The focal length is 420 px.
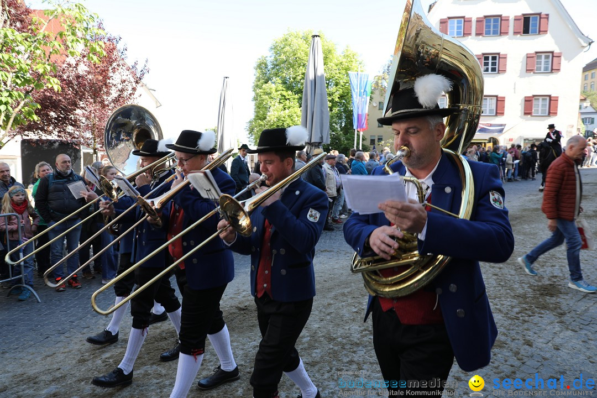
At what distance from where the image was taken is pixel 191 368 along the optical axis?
3.18 meters

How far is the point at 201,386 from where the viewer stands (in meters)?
3.60

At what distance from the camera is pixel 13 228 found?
6.50 meters

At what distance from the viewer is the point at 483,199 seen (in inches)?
79.5

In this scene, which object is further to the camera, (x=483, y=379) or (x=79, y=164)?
(x=79, y=164)

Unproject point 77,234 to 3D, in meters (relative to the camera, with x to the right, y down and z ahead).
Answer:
(-3.76, 0.60, 7.07)

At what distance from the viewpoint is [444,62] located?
2.24 metres

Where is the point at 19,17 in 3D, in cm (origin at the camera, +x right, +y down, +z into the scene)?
(-643, -418, 959)

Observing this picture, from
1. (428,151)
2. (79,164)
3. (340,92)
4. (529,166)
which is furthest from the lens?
(340,92)

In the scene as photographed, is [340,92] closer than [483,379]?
No

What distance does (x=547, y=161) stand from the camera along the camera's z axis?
15.7 meters

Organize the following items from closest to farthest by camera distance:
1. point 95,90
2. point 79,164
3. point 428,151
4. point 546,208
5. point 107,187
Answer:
point 428,151, point 107,187, point 546,208, point 95,90, point 79,164

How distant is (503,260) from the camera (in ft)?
6.42

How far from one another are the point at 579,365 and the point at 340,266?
4.11 m

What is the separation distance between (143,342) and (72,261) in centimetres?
365

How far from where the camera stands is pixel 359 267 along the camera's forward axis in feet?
7.50

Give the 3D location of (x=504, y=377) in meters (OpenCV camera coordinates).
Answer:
(1.77, 1.53, 3.57)

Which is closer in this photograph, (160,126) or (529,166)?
(160,126)

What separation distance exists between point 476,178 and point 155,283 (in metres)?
3.03

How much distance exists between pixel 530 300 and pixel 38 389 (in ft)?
18.2

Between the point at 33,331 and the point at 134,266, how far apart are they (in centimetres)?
339

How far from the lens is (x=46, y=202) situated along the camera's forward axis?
22.3ft

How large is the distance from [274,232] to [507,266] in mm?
5453
